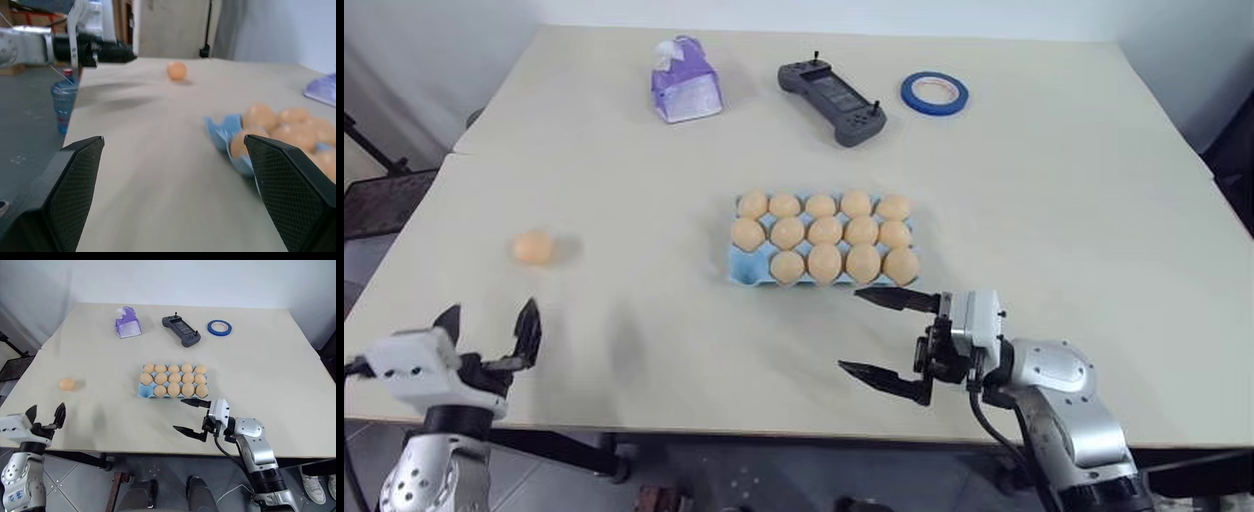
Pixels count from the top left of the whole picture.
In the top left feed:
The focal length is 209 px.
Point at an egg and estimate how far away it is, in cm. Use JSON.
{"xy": [176, 70], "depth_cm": 48.2}
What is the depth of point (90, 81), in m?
0.45
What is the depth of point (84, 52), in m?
0.33
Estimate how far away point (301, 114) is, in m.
0.27
